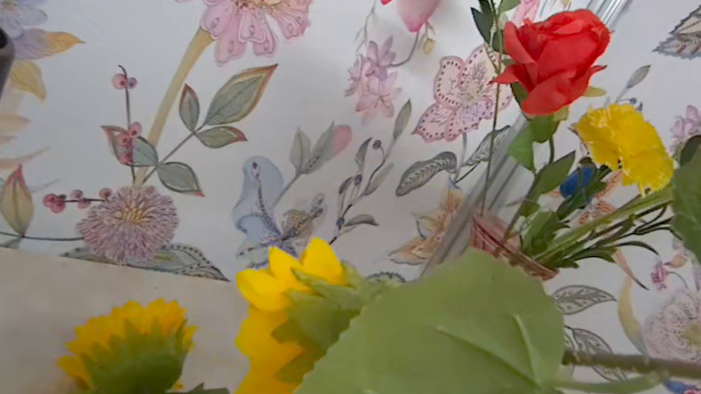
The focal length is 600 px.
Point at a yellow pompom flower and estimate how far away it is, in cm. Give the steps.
Location: (131, 345)
Edge pixels: (108, 313), (151, 391)
Apparent size = √((151 - 108)² + (391 - 313)²) = 89 px
True size ≈ 5.8 cm
Distance from the camera = focal length · true size / apparent size = 600 · 5.8 / 89 = 39.1 cm
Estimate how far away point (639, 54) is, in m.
0.83
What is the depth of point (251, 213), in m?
0.66
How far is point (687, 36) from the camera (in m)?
0.80
